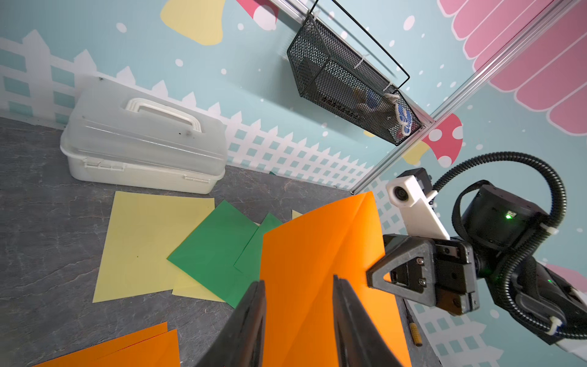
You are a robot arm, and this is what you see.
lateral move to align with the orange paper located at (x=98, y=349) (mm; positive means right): -265
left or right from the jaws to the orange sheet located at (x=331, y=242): right
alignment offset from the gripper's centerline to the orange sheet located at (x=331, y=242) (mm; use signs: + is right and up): [37, -69]
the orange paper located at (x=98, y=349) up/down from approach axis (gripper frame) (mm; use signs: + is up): -229
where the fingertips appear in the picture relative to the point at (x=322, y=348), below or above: above
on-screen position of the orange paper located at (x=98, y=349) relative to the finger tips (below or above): below
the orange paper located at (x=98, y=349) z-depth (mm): 275
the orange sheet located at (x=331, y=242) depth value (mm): 220
